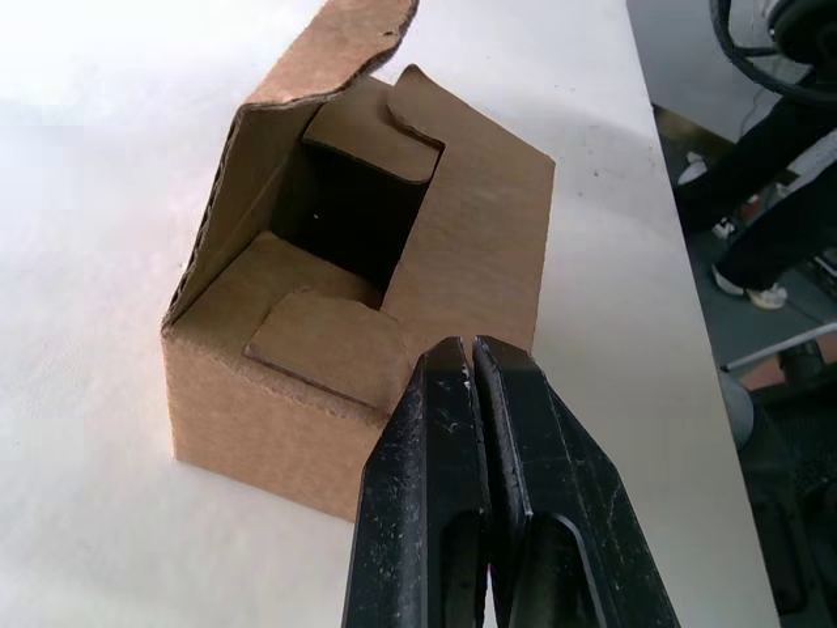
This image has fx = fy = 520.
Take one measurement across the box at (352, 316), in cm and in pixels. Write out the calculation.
Actual size ≈ 12.1 cm
Opposite edges: (290, 498), (433, 84)
Size in pixels = sqrt((433 - 290)^2 + (498 - 84)^2) = 438 px
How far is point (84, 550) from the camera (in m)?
0.109
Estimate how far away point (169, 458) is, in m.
0.124
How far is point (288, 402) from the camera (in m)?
0.093
